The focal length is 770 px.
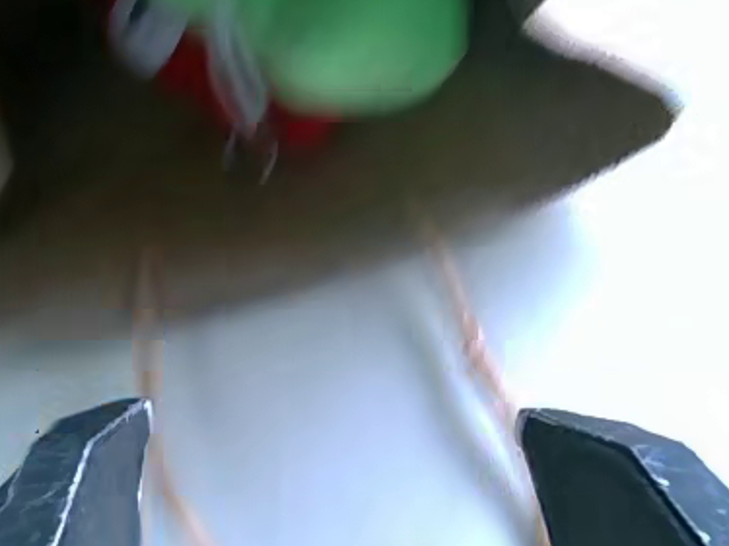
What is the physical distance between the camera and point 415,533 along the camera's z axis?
157 mm

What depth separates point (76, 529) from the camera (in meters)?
0.065

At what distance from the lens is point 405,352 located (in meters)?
0.180

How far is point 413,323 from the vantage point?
18.3 cm

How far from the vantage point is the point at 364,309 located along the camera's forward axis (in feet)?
0.605

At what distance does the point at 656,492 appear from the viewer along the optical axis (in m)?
0.073

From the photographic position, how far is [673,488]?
0.073 meters

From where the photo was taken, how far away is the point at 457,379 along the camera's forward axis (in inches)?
6.94

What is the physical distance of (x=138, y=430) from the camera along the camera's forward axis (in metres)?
0.090
